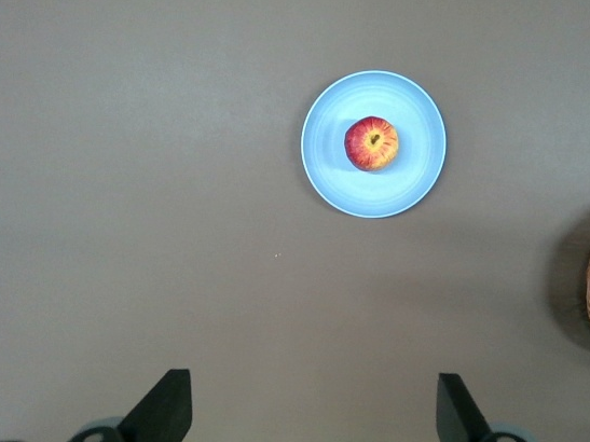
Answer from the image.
The blue plate is at a depth of 593 mm.
The breadth of the blue plate is about 199 mm.
The distance separating the apple seen at (x=370, y=142) and the blue plate seen at (x=419, y=182) is roughly 107 mm.
